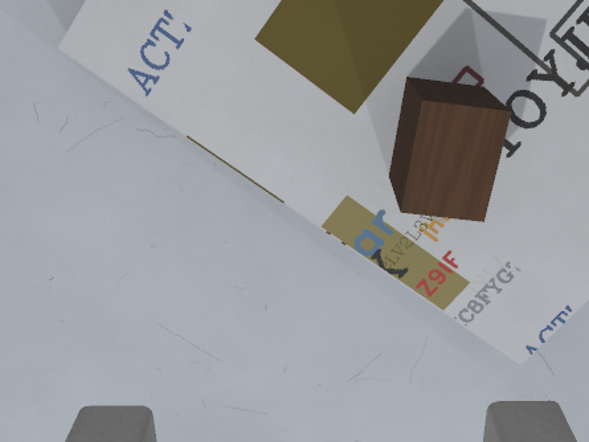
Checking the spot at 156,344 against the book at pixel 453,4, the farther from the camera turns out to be the spot at 156,344.
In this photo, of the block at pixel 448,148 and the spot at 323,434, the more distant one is the spot at 323,434.
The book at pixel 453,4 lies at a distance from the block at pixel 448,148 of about 0.04m.
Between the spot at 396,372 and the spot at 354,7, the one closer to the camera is the spot at 354,7.
